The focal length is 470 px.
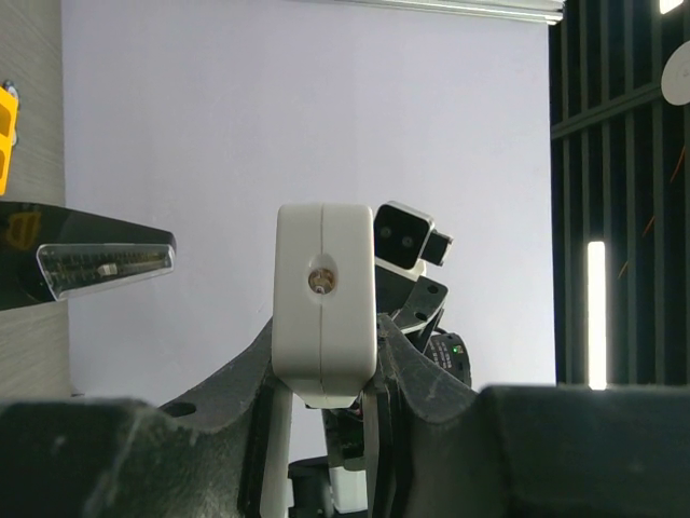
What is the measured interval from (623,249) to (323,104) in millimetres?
2008

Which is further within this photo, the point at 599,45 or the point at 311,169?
the point at 599,45

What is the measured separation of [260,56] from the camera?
0.853 meters

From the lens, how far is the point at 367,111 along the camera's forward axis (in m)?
0.898

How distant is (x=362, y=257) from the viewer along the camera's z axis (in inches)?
3.55

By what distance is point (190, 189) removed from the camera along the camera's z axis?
0.825 m

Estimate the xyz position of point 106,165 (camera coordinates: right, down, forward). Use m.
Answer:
(-0.409, -0.160, 0.792)

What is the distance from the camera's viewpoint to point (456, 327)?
0.937m

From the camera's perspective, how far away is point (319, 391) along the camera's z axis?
10.4cm

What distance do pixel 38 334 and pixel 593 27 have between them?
9.253 ft

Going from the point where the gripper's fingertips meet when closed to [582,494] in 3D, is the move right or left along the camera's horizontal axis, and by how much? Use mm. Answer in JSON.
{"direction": "right", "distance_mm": 19}

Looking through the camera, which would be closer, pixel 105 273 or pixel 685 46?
pixel 105 273

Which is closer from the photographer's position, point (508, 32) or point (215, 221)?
point (215, 221)

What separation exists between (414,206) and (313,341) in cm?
85.3

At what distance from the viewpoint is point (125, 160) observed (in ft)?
2.623

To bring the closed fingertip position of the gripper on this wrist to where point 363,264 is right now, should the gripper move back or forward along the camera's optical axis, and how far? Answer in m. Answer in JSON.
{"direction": "back", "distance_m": 0.060}

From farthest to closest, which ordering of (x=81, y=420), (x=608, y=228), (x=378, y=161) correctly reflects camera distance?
1. (x=608, y=228)
2. (x=378, y=161)
3. (x=81, y=420)

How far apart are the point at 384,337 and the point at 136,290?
78.3 centimetres

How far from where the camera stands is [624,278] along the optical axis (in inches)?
88.38

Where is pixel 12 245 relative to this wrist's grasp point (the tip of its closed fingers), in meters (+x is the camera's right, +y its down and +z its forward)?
(-0.357, -0.033, 0.350)

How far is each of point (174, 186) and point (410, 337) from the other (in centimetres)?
65.0

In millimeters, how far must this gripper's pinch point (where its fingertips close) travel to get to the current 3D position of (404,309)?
146

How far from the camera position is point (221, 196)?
837 millimetres

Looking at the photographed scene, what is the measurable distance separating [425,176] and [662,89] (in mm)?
1558

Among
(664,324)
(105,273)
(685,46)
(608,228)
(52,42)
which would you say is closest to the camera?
(105,273)

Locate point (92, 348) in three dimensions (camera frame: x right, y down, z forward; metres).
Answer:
(-0.431, 0.152, 0.786)

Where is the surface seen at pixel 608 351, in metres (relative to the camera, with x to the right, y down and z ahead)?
(1.327, 0.464, 2.331)
